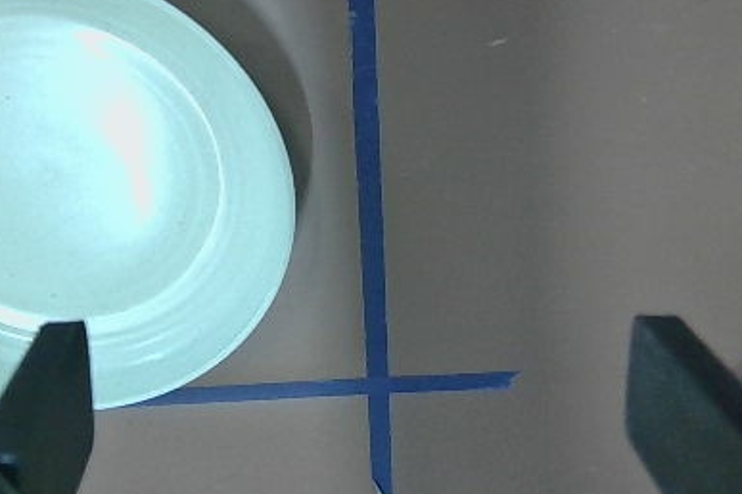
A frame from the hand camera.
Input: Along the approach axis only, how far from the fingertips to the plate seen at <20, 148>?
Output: 192 mm
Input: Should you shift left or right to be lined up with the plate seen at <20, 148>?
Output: left
